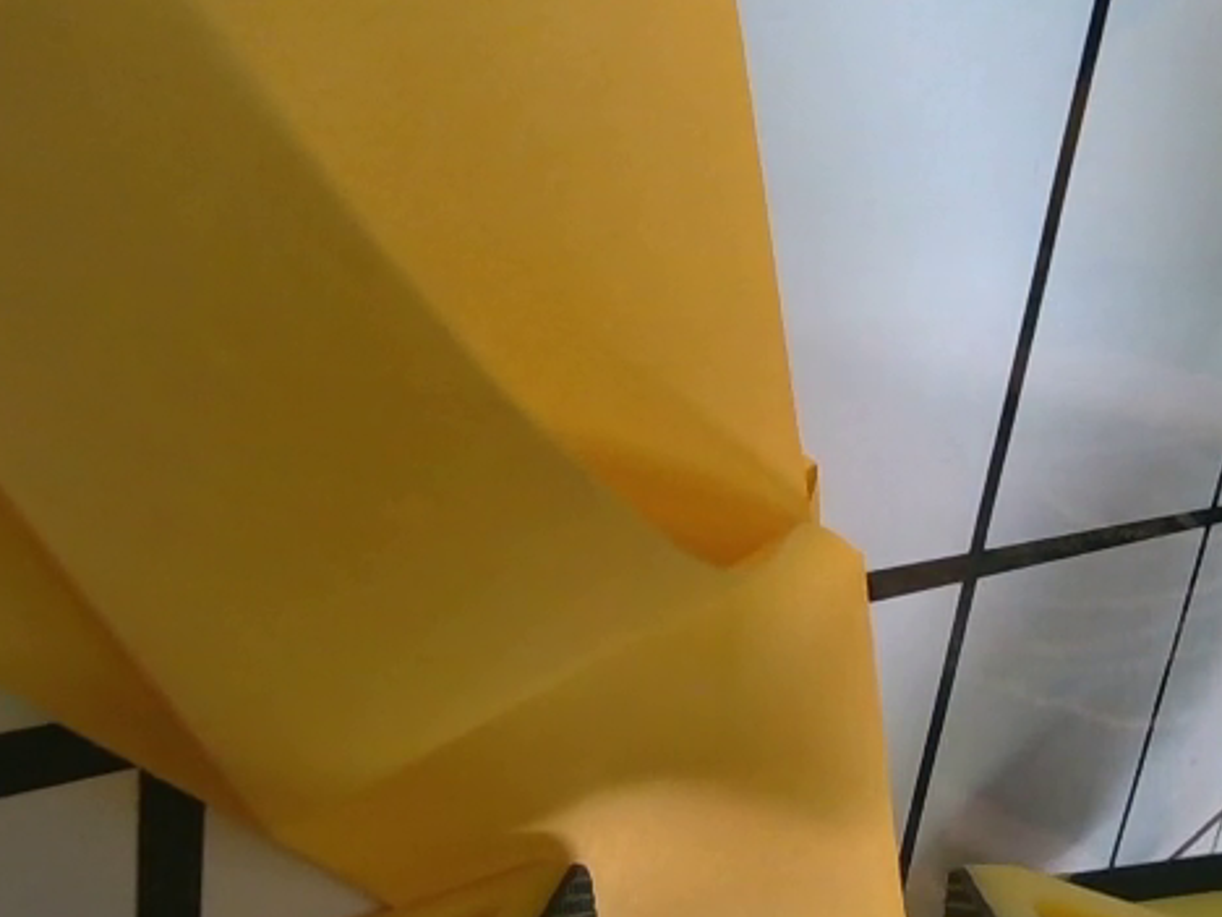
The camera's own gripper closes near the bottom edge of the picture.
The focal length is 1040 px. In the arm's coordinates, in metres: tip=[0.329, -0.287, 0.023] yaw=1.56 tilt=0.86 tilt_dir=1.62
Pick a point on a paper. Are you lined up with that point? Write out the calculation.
Paper: pixel (366, 474)
Spot straight below the gripper: (711, 875)
Gap right in the picture ≈ -0.024 m
Gap up in the picture ≈ 0.046 m
Picture right, in the arm's axes = (cos(yaw), sin(yaw)) = (cos(1.56), sin(1.56)) = (0.011, 1.000)
Picture up, in the arm's axes = (-sin(yaw), cos(yaw)) = (-1.000, 0.011)
Move = gap right * picture right + gap up * picture up = -0.024 * (0.011, 1.000) + 0.046 * (-1.000, 0.011) = (-0.046, -0.023) m
Target = tip + move = (0.329, -0.287) + (-0.046, -0.023) = (0.283, -0.310) m
Length of the move = sqrt((-0.046)^2 + (-0.023)^2) = 0.051 m
Lined up (within 0.02 m)? 0.051 >= 0.02, so no
